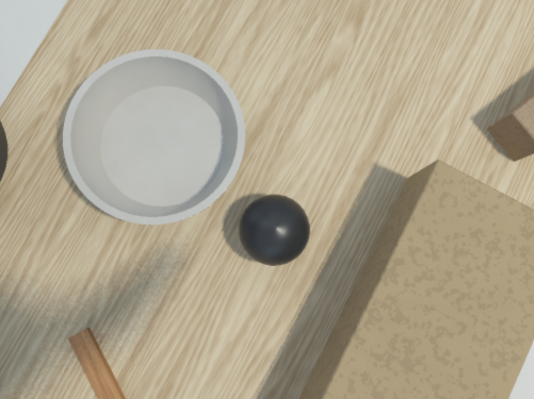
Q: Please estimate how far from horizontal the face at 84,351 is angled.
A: Roughly 0 degrees
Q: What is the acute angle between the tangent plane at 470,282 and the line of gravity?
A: Roughly 90 degrees
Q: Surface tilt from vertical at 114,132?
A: Roughly 90 degrees
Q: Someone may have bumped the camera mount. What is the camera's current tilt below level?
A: Roughly 83 degrees
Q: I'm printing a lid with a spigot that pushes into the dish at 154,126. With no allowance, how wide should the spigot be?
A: Roughly 3.8 inches
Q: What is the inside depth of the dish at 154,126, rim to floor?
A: Roughly 1.1 inches
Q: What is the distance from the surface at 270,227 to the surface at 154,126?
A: Roughly 4.2 inches
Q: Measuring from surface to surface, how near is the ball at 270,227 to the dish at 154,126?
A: Roughly 0.6 inches
